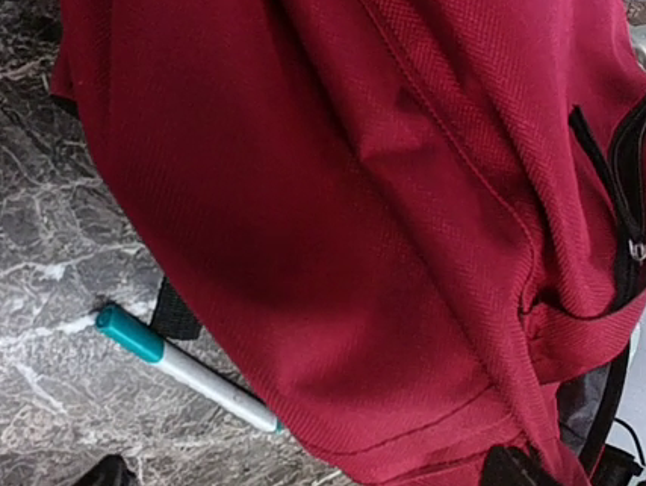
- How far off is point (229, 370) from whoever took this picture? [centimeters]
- 24.9 cm
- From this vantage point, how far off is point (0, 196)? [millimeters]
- 158 mm
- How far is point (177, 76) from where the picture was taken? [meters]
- 0.104 m
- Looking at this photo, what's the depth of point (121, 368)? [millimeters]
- 209 mm
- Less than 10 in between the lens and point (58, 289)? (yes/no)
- yes
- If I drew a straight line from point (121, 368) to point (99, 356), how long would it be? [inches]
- 0.5 in
